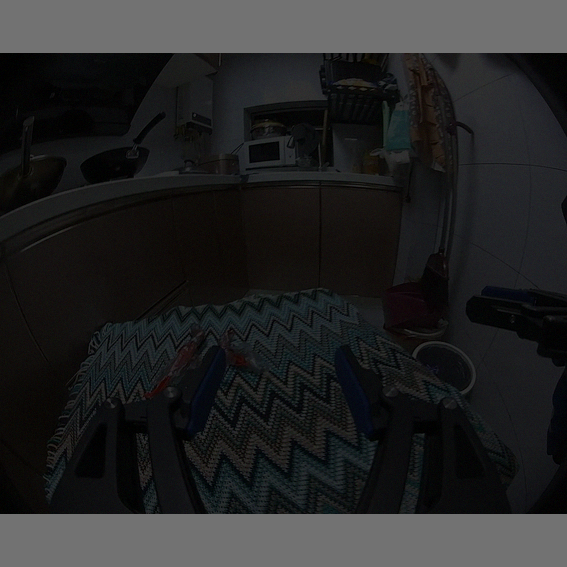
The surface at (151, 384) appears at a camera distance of 28.0 cm.
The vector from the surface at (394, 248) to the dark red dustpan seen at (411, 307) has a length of 48.1 cm.
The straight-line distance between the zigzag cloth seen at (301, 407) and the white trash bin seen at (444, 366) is 67.5 cm.
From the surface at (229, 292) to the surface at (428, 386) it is 102.5 cm.
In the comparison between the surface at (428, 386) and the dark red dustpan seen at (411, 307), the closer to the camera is the surface at (428, 386).
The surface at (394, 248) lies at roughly 109.9 cm from the camera.
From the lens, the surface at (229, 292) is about 113.8 cm away.
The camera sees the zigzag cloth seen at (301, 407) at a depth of 25.6 cm.
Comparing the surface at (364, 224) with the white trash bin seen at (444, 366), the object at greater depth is the surface at (364, 224).
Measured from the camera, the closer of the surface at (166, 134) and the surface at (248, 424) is the surface at (248, 424).
